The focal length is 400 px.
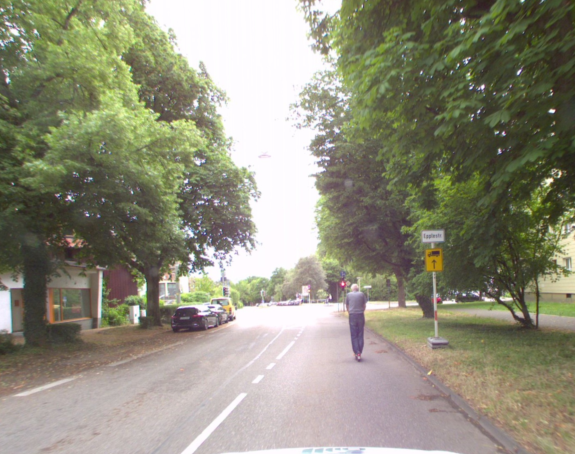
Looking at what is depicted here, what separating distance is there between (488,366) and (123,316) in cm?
2917

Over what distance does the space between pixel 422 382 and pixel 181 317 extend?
17.3 metres

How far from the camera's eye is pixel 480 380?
18.1ft

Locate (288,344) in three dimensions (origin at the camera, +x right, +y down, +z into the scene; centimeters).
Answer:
(8, 393, 1309)

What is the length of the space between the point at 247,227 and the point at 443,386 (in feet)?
58.3

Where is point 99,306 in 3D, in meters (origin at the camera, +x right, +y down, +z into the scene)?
(-12.28, 5.31, 27.20)

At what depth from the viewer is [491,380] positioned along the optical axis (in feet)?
17.6

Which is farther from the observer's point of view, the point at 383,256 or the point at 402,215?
the point at 383,256

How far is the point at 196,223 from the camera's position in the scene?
22718 millimetres

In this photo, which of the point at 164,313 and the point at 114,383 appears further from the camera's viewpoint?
the point at 164,313

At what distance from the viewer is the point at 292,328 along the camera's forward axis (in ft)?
69.3

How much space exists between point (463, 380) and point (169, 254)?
12991 millimetres

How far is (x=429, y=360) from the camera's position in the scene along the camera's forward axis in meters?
7.59

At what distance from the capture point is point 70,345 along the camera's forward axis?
14.2 m

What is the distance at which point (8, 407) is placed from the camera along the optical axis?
20.2ft

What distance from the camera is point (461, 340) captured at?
10.4 m

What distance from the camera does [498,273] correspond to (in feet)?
37.9

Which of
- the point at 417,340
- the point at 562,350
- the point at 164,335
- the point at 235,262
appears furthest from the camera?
the point at 235,262

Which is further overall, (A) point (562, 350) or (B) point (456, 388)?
(A) point (562, 350)

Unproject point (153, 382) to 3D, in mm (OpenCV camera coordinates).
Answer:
(-2532, 2932, 7504)

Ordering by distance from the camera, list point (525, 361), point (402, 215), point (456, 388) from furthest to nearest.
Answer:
point (402, 215), point (525, 361), point (456, 388)

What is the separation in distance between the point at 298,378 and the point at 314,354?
11.2ft

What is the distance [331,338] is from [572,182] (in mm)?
10725
